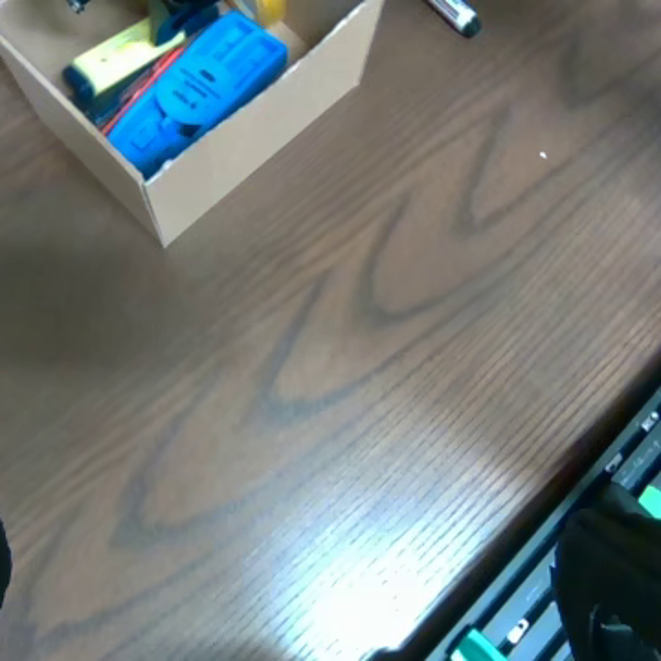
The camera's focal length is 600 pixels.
The distance from the camera to the box @ [41, 35] is 367 millimeters.
In this image, the box @ [41, 35] sits on the gripper's left.
Seen from the hand camera, aiming at the box @ [41, 35] calls for a shift up.
